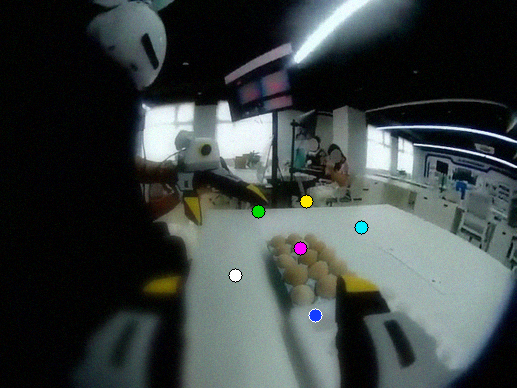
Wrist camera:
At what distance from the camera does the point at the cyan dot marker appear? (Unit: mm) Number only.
616
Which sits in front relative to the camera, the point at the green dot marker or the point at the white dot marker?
point at the white dot marker
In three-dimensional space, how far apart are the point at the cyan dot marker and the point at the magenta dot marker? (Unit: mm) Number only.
399
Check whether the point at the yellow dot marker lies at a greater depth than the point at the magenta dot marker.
yep
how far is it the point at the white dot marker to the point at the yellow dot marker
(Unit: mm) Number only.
2126
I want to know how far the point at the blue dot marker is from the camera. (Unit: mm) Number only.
211
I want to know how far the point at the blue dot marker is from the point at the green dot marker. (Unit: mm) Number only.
596
